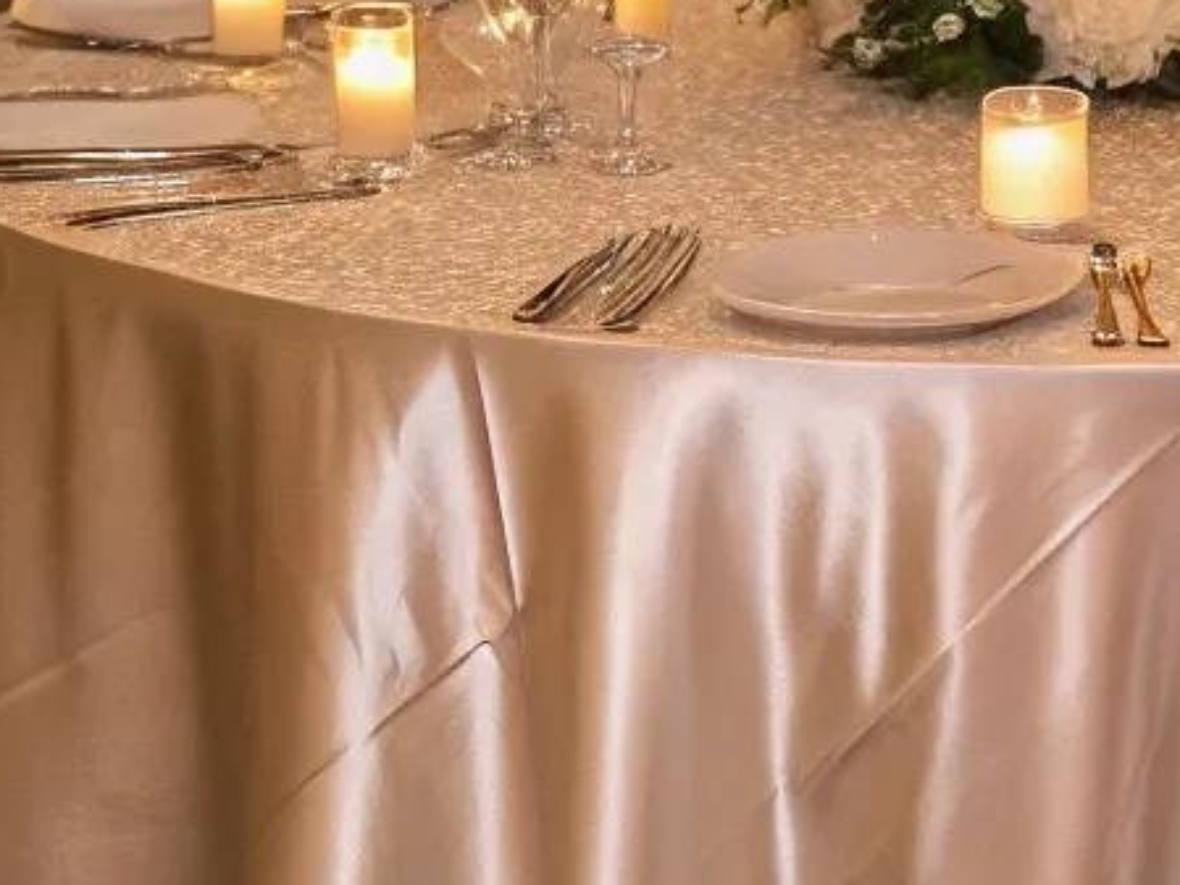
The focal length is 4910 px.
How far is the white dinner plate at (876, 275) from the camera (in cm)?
255.5
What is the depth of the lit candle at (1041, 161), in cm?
272.3
